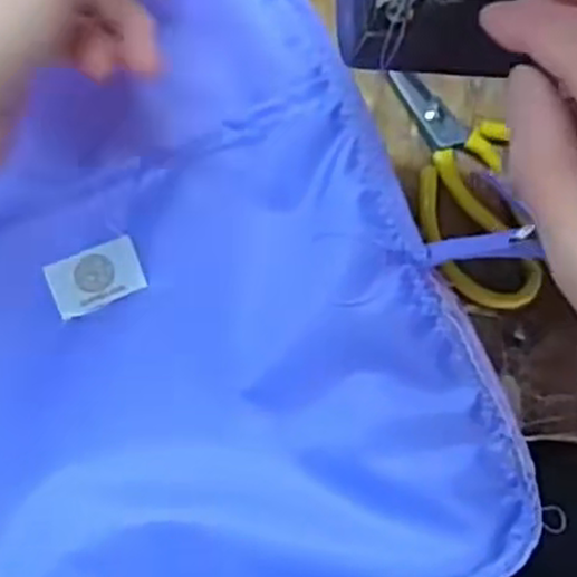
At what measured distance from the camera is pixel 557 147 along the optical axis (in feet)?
0.78

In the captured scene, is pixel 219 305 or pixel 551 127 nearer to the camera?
pixel 551 127

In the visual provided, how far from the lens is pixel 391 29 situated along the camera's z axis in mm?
293

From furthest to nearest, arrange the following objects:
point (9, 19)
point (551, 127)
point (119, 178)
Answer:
point (119, 178)
point (9, 19)
point (551, 127)

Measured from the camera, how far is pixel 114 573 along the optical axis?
0.38 m

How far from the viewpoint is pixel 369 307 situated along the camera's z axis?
387 millimetres

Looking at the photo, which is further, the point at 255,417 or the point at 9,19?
the point at 255,417

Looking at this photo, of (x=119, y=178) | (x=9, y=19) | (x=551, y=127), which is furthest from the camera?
(x=119, y=178)

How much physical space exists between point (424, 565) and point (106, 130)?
0.24 meters

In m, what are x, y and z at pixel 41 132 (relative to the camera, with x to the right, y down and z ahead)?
(-0.101, -0.063, 0.363)

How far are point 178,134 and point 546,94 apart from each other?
0.615ft

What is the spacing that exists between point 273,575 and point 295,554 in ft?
0.04

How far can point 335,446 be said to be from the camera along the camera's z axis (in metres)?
0.40

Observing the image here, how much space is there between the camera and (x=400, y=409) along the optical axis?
1.287 feet

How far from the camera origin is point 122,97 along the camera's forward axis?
376 millimetres

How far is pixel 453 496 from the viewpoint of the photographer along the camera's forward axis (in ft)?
1.28

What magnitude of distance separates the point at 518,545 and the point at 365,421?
0.09m

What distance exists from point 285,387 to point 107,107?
14.4cm

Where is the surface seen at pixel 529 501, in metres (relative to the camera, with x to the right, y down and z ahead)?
(0.108, 0.095, 0.382)

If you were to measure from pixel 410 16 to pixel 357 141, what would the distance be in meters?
0.10

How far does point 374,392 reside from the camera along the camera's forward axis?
393 mm

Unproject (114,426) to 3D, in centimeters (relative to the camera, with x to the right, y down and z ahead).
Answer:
(-7.7, 6.2, 38.4)

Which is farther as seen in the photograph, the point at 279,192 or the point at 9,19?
the point at 279,192
